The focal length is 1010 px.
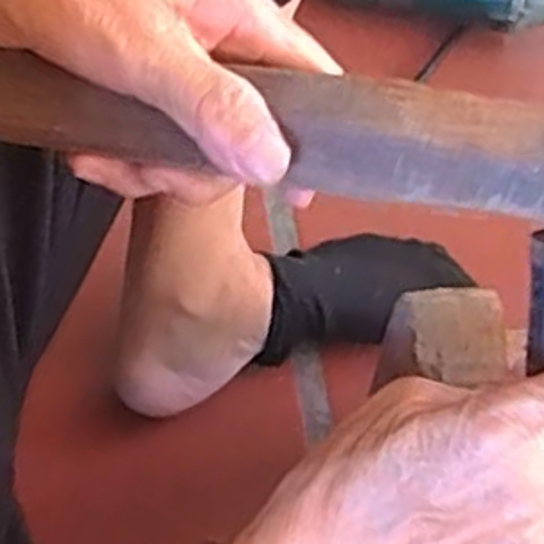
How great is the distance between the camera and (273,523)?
30.5 centimetres

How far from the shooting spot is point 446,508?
0.30 metres

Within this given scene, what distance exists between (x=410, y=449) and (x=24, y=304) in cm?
19.3

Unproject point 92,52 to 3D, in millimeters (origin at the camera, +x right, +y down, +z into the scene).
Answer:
(-54, -67, 315)

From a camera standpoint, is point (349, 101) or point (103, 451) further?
point (103, 451)

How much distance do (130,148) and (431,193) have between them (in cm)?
10.4

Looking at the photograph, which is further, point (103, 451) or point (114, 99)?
point (103, 451)

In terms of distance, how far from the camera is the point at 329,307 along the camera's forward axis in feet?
1.93

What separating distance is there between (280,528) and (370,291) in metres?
0.30

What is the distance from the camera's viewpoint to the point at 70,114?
0.34 m

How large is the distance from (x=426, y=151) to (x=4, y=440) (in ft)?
0.75

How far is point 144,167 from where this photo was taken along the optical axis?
0.35 m

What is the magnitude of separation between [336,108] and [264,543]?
13.5cm

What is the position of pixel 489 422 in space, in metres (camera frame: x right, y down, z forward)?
(0.065, 0.045, 0.295)

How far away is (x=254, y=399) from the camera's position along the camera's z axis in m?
0.62

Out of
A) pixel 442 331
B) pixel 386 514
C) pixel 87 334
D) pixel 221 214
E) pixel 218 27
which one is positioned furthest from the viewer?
pixel 87 334

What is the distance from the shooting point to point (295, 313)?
1.931 ft

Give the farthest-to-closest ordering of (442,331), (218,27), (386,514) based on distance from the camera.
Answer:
(442,331), (218,27), (386,514)

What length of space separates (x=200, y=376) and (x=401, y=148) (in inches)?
12.16

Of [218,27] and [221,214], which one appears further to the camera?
[221,214]

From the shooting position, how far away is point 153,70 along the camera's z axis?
0.31 m

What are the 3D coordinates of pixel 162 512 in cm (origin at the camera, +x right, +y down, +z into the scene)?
(-6.3, 14.0, 58.7)

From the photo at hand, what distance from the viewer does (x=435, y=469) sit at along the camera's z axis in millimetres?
296
